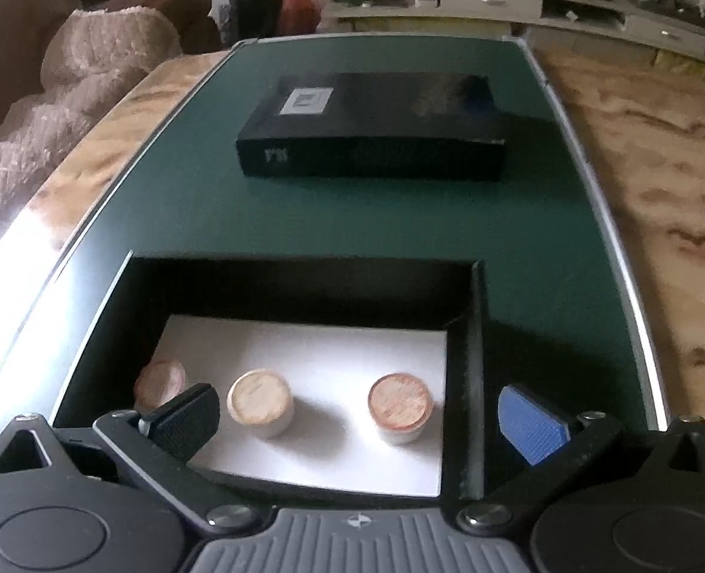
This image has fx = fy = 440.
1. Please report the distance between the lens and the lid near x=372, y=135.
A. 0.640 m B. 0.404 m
B
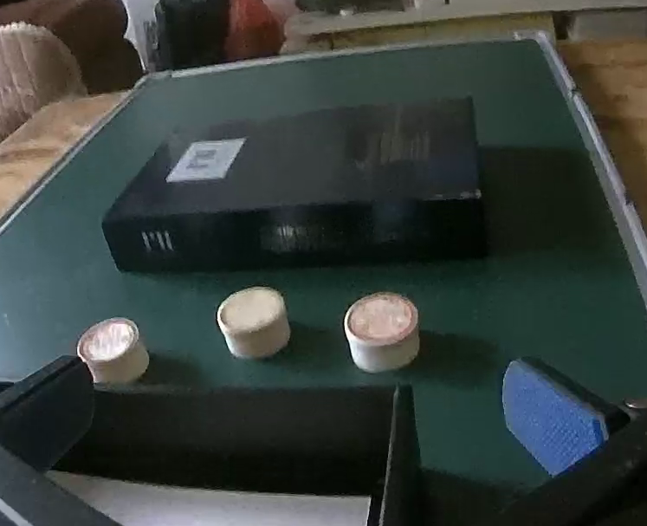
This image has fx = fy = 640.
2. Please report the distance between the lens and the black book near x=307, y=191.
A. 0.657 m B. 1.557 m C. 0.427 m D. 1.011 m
C
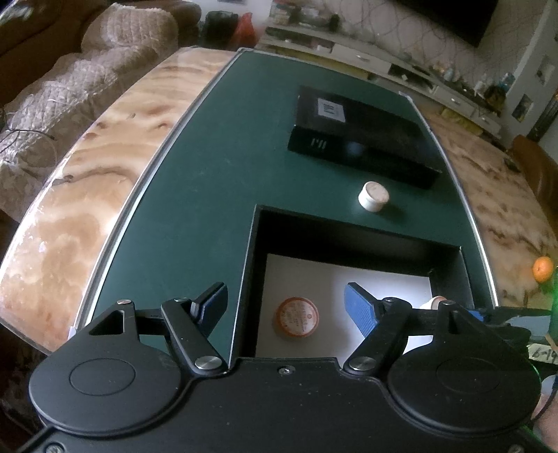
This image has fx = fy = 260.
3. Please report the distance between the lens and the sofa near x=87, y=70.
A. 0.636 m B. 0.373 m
A
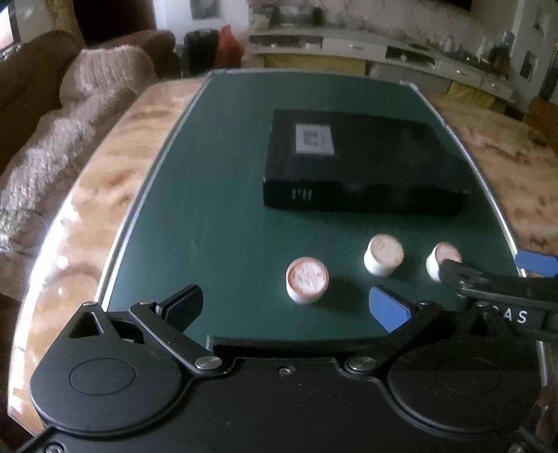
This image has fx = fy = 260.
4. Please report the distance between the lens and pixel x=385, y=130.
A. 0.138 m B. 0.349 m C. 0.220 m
B
